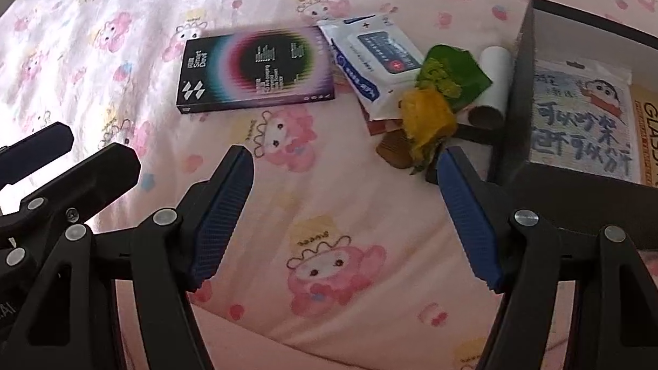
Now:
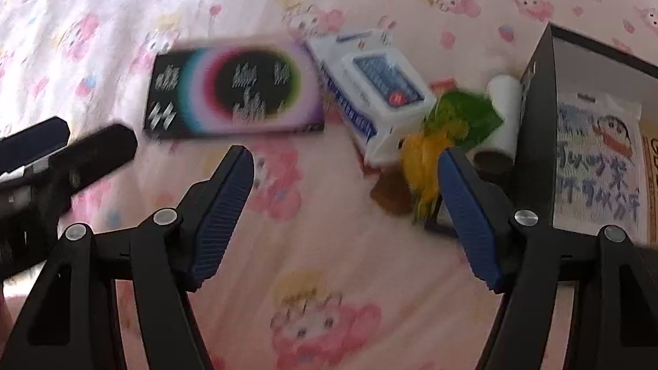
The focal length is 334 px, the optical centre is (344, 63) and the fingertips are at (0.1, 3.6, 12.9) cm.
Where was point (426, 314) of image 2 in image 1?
[428, 255]
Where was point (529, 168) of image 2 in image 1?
[517, 122]
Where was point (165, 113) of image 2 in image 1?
[196, 89]
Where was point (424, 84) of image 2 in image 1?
[422, 56]
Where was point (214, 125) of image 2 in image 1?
[239, 96]
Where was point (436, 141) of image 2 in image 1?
[427, 94]
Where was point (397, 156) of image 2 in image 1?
[398, 115]
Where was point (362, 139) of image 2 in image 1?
[367, 101]
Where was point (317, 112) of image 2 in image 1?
[329, 83]
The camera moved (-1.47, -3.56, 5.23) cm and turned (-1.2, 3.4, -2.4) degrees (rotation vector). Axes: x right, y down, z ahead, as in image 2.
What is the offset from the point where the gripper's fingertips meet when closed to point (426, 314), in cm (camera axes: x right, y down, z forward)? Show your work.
In image 1: (428, 255)
Lens distortion: too large to triangulate
Depth by eye: about 20.6 cm
Right of the camera: about 6.6 cm
Down from the camera: about 20.2 cm
Offset = (right, down, depth) - fingertips = (6.6, 20.2, 20.6) - (0.1, 3.6, 12.9) = (6.5, 16.6, 7.7) cm
Between the fingers? no
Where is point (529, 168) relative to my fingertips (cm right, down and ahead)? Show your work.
In image 1: (517, 122)
Lens distortion: too large to triangulate
Depth by eye: about 24.3 cm
Right of the camera: about 15.8 cm
Down from the camera: about 8.9 cm
Offset = (right, down, depth) - fingertips = (15.8, 8.9, 24.3) - (0.1, 3.6, 12.9) = (15.7, 5.3, 11.4) cm
Between the fingers? no
